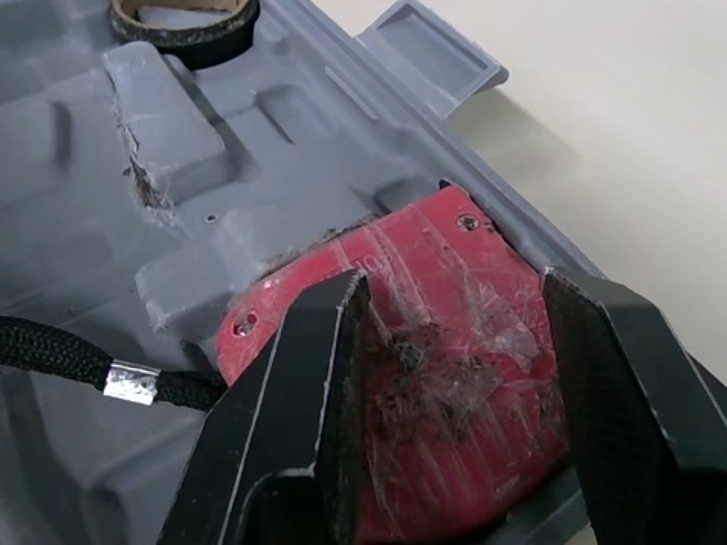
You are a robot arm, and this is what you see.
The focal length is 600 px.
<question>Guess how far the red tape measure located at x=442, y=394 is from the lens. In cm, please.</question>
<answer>Depth: 9.5 cm.</answer>
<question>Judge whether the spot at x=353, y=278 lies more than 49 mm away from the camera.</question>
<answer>Yes</answer>
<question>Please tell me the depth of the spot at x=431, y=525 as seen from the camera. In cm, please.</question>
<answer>Somewhere near 8.7 cm.</answer>
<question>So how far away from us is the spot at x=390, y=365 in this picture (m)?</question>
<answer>Around 0.098 m.</answer>
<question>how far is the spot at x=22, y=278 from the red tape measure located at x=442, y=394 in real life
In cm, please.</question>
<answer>Just about 9.0 cm.</answer>
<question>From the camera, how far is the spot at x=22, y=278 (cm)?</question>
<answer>About 12.7 cm from the camera.</answer>
